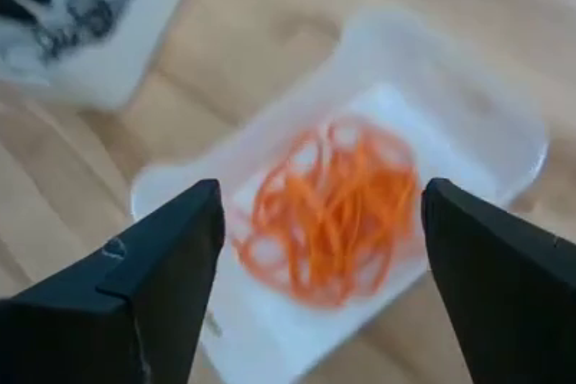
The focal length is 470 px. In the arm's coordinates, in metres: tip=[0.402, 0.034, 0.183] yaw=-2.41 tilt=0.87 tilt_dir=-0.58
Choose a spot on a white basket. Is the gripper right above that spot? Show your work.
White basket: pixel (395, 76)
Where the gripper would land: (400, 302)
Error right in the image: about 0.013 m
Error up in the image: about 0.145 m
Image right, in the arm's axes = (cos(yaw), sin(yaw)) = (cos(-2.41), sin(-2.41)) = (-0.744, -0.668)
Image up, in the arm's axes = (-sin(yaw), cos(yaw)) = (0.668, -0.744)
Move = error right * image right + error up * image up = 0.013 * (-0.744, -0.668) + 0.145 * (0.668, -0.744) = (0.087, -0.117) m
Target = tip + move = (0.402, 0.034) + (0.087, -0.117) = (0.489, -0.083) m
Distance to move = sqrt(0.087^2 + (-0.117)^2) = 0.146 m
Lined up (within 0.02 m)? 0.146 >= 0.02, so no
